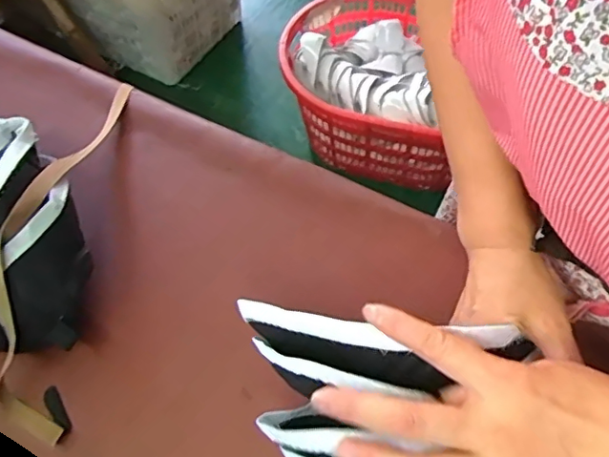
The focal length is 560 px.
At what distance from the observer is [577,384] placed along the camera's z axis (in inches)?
10.79

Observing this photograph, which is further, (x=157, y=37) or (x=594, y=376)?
(x=157, y=37)

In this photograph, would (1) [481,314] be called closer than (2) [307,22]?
Yes

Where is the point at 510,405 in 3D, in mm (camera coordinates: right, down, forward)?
(103, 88, 276)

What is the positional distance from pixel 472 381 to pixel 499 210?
148mm

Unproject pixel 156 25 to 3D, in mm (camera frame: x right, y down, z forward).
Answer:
(-396, -544, 1487)

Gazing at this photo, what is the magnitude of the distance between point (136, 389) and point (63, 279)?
4.64 inches

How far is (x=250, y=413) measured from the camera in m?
0.487

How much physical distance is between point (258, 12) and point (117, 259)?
1328 millimetres

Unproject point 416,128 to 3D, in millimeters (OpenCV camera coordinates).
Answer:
(240, -214, 1180)

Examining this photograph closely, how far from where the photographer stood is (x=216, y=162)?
631 mm

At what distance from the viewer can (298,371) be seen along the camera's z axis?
0.365m

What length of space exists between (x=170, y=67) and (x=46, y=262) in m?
1.240

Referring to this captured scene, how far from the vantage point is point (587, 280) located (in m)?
0.398

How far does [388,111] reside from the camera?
118.9cm

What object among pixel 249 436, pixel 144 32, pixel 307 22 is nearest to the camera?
pixel 249 436

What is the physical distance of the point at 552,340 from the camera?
363 mm

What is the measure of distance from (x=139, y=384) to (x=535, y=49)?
1.415 ft

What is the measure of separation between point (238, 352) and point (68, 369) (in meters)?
0.157

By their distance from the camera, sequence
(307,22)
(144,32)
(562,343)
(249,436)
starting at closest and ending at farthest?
1. (562,343)
2. (249,436)
3. (307,22)
4. (144,32)

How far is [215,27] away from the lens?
163.0 cm

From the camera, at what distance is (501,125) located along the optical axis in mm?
350

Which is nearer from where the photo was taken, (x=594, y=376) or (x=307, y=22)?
(x=594, y=376)
